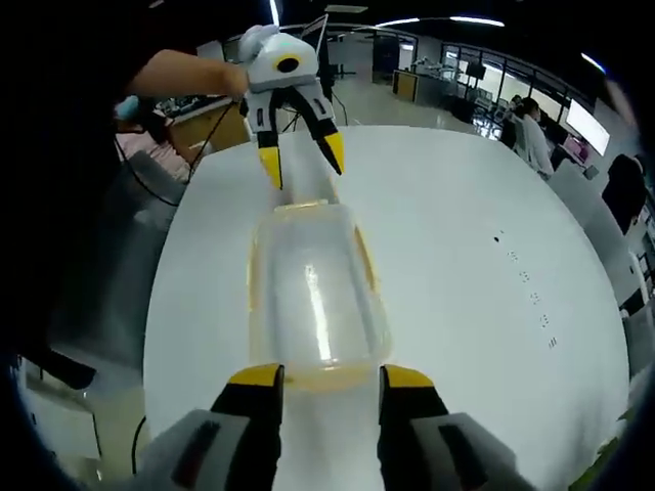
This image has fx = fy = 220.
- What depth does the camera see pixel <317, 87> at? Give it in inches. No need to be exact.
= 8
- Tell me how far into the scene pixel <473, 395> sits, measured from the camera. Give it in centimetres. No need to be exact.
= 17
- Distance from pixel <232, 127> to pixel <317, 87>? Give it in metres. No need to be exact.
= 1.77
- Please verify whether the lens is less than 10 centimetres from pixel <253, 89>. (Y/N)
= N
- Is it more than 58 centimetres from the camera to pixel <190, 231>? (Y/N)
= N
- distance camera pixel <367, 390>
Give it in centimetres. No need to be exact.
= 19
